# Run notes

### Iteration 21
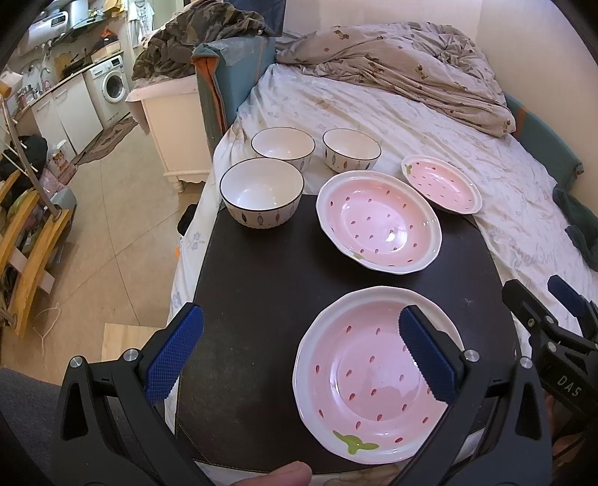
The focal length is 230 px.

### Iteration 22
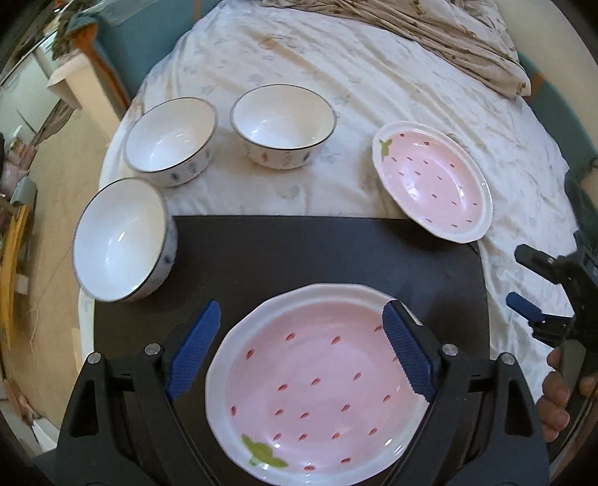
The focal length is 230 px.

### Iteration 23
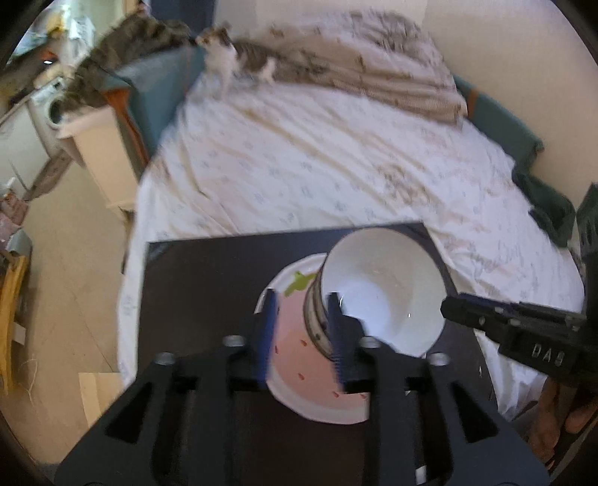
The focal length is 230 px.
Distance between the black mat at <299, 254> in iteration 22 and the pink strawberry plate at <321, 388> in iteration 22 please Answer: 0.125 m
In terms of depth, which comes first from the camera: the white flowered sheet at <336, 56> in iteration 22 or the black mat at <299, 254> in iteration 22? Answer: the black mat
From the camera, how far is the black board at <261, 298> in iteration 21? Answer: 0.256 m
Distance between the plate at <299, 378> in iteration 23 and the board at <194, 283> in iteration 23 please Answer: 0.174 m
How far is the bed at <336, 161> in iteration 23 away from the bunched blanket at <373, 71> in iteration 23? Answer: 0.656 m
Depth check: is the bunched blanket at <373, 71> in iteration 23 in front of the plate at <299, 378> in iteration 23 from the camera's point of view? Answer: no
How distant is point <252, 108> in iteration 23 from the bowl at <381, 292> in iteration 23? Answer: 0.615 m
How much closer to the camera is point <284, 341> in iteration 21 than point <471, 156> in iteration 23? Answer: 0.380 m
